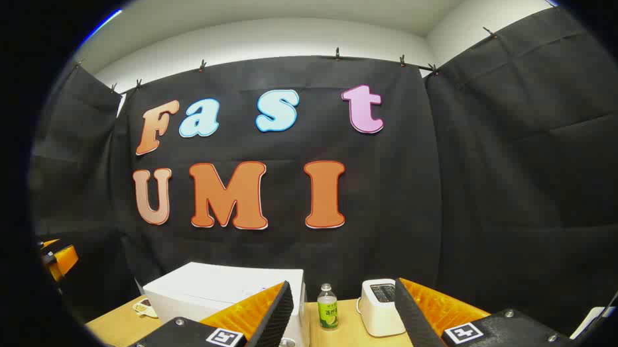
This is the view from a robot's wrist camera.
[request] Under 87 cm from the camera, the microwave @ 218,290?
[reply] Yes
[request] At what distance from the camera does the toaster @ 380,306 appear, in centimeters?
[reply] 43.8 cm
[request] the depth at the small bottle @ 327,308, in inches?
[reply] 20.0 in
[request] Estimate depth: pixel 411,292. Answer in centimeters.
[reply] 11.0 cm
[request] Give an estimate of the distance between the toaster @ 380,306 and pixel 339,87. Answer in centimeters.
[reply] 100.6 cm
